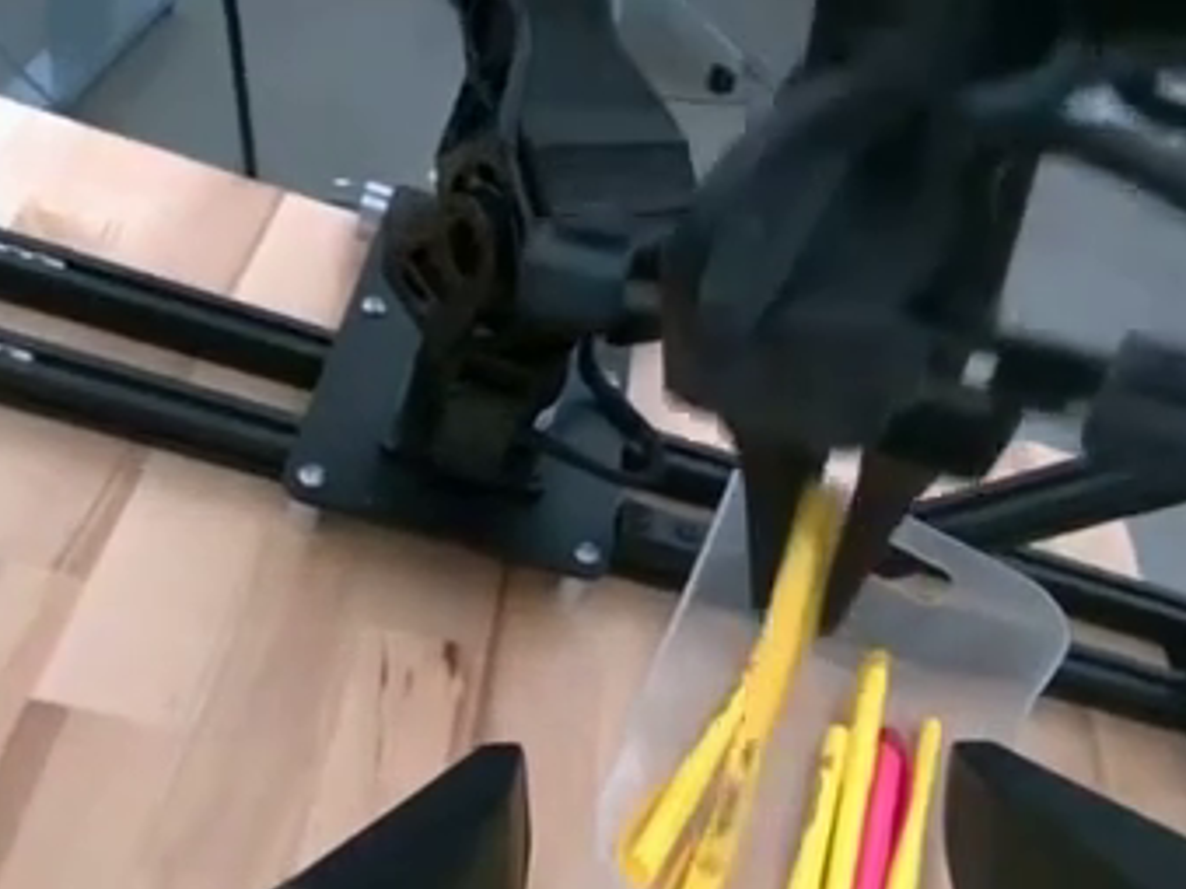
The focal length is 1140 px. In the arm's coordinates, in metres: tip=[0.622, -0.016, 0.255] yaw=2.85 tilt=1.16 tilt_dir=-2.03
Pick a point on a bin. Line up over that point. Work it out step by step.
Bin: pixel (1023, 638)
Going straight down, the gripper lands: below the image
Gap right in the image ≈ 0.204 m
Gap up in the image ≈ 0.232 m
Image right, in the arm's axes = (cos(yaw), sin(yaw)) = (cos(2.85), sin(2.85)) = (-0.958, 0.287)
Image up, in the arm's axes = (-sin(yaw), cos(yaw)) = (-0.287, -0.958)
Move = gap right × image right + gap up × image up = 0.204 × (-0.958, 0.287) + 0.232 × (-0.287, -0.958) = (-0.262, -0.164) m
Target = tip + move = (0.622, -0.016) + (-0.262, -0.164) = (0.360, -0.180) m
Length of the move = √((-0.262)² + (-0.164)²) = 0.309 m
Lined up already (within 0.02 m)? 0.309 ≥ 0.02, so no
